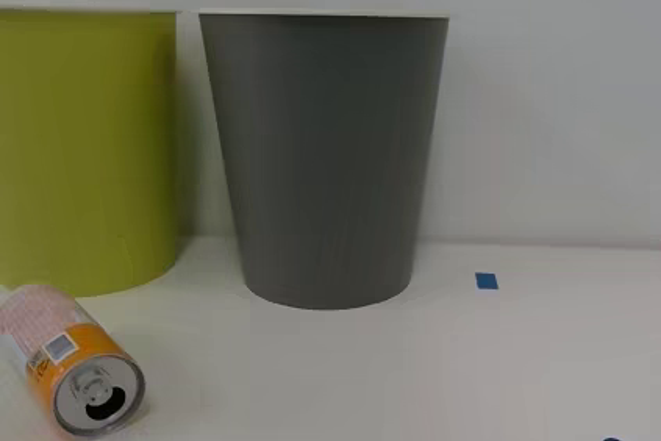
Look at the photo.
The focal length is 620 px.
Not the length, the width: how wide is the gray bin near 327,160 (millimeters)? It measures about 168mm.
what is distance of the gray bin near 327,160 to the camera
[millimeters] Somewhere near 453mm.
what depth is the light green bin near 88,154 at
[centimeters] I'd say 47.4cm.
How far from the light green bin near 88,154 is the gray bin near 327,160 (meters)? Best guess: 0.189m.
